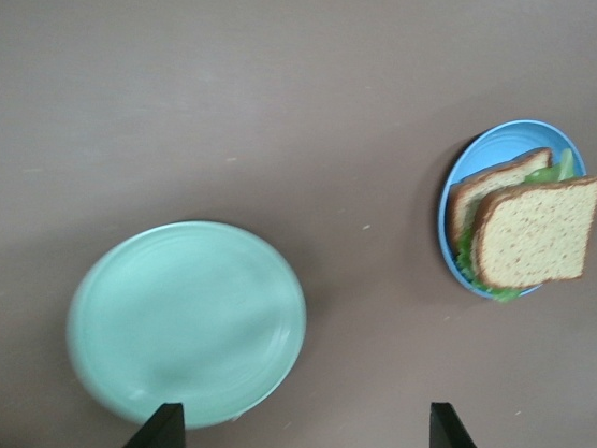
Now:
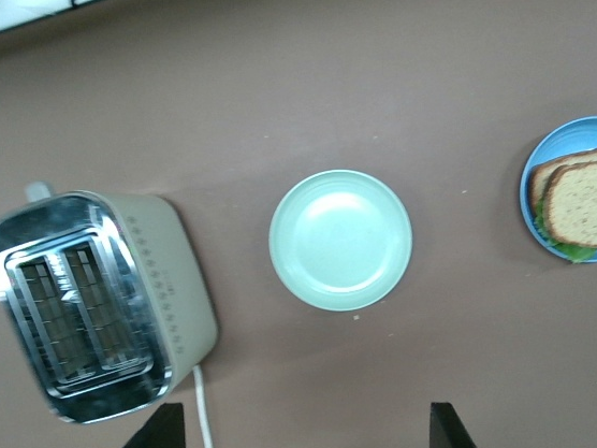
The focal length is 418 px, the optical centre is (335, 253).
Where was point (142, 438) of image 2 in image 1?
on the gripper
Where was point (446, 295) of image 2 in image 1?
[353, 363]
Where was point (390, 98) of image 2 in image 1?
[249, 95]
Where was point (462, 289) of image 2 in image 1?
[372, 351]
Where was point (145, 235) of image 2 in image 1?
out of view
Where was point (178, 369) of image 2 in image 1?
out of view
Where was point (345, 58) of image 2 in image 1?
[164, 26]
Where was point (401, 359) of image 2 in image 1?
out of view
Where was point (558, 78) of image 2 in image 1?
[476, 65]
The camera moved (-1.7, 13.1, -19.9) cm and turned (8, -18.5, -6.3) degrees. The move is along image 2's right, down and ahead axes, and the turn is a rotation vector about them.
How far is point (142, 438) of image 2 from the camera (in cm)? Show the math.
Same point in image 1: it moves with the camera, so can't triangulate
Depth by eye: about 12.2 cm
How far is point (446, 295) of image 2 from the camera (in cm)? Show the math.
Same point in image 1: (353, 363)
Lens distortion: small
Corrected for the turn = (353, 363) rotated by (-8, 18.5, 6.3) degrees = (482, 448)
Disparity in y = 448 - 295 = 153 px
Pixels from centre = 448 - 253 = 195 px
Depth = (focal length * move down - pixels from centre * move ahead) / disparity = (418 * 13.1 - 195 * (-19.9)) / 153 = (5475.8 - (-3880.5)) / 153 = 9356.3 / 153 = 61.2 cm
